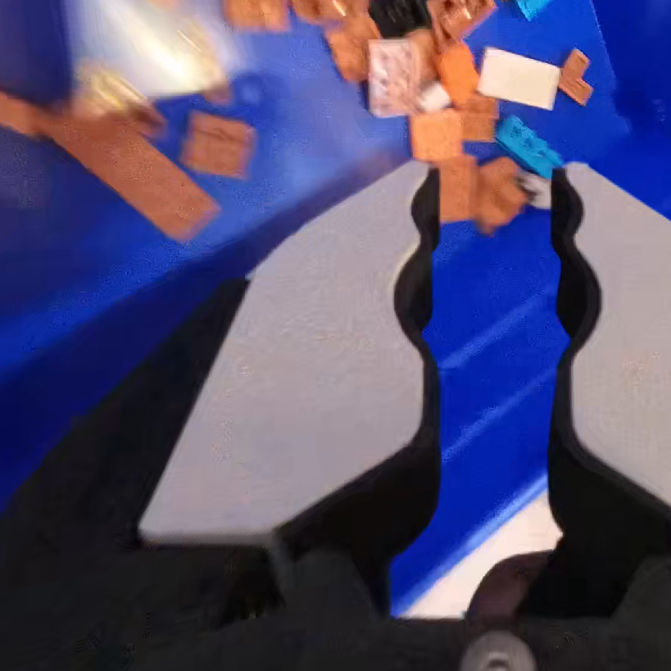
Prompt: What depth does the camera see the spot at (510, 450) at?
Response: about 179 mm

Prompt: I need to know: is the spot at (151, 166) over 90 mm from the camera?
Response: yes

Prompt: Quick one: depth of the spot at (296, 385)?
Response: about 84 mm

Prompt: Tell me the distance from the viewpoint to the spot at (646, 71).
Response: about 220 mm

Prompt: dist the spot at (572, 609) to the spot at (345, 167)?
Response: about 149 mm

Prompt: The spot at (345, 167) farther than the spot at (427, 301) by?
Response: about 114 mm

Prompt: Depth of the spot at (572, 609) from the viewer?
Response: about 128 mm

